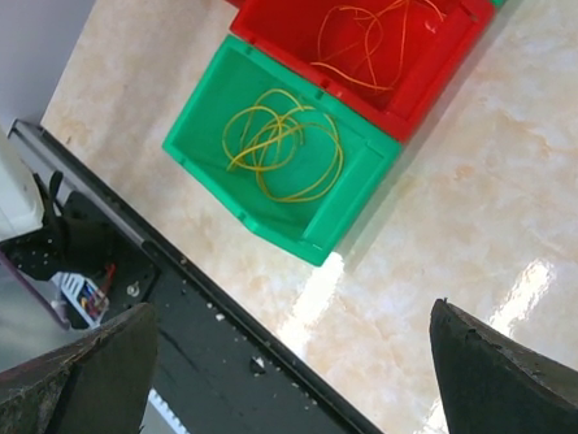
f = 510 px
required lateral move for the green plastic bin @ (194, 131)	left
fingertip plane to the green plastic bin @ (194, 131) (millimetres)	300
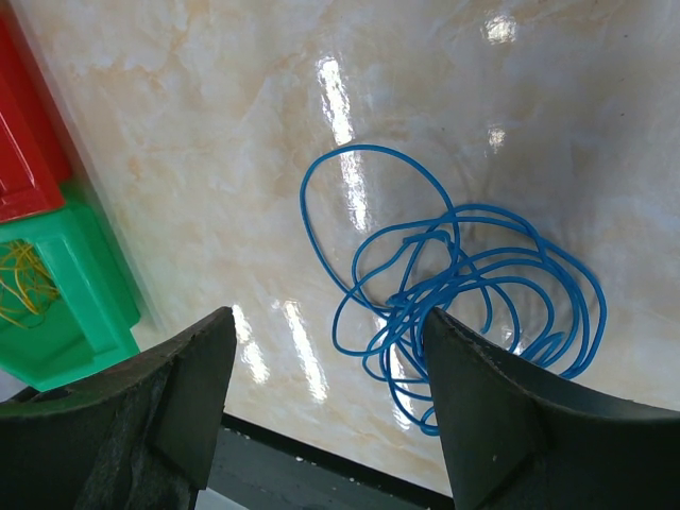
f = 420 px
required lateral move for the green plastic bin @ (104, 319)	left
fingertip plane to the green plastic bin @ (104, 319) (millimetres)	71
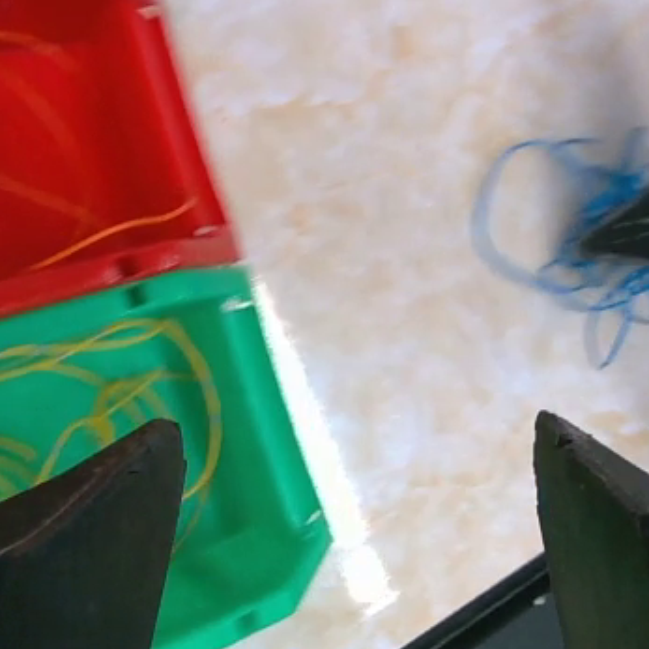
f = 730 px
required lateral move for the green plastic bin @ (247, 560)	left
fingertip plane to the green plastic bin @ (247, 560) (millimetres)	34
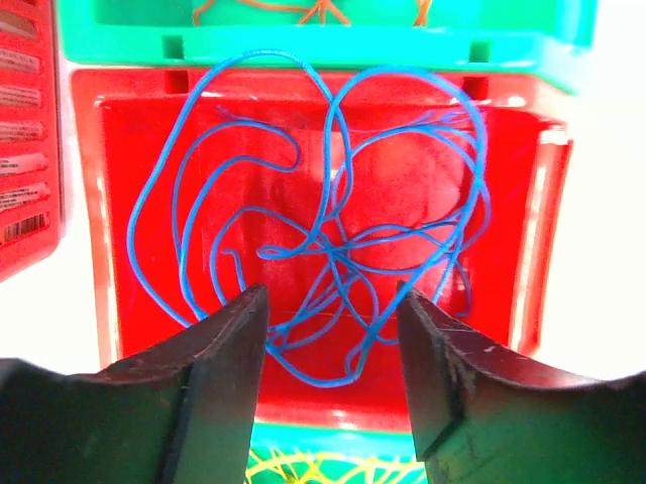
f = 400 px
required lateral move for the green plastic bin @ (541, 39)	right
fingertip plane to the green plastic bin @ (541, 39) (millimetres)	33
